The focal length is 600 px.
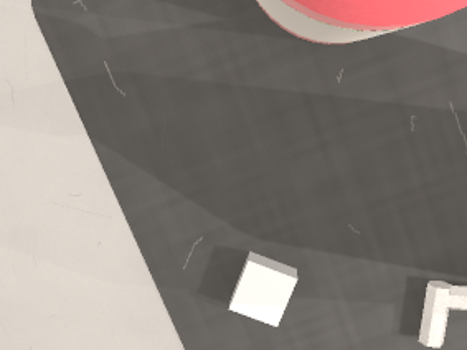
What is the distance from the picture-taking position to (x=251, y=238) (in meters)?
0.218

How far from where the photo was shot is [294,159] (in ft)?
0.693

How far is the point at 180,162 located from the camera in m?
0.214

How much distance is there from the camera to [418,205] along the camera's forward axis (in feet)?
0.692

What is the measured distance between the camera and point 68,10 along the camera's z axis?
0.208 m

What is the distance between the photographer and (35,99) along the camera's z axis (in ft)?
0.706

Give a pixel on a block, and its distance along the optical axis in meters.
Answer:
(263, 290), 0.210 meters
